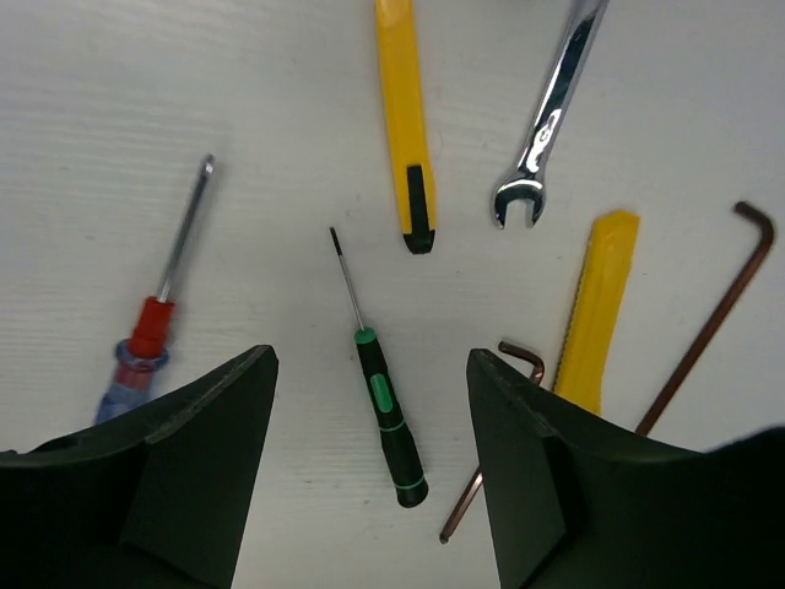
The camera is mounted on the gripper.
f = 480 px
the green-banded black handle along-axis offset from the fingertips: 1.1 centimeters
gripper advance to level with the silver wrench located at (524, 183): 9.0 centimeters
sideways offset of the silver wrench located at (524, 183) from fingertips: Right: 6.4 centimeters
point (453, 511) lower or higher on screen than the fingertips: Lower
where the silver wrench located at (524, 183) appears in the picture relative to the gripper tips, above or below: Above
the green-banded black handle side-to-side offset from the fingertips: Right: 1.1 centimeters
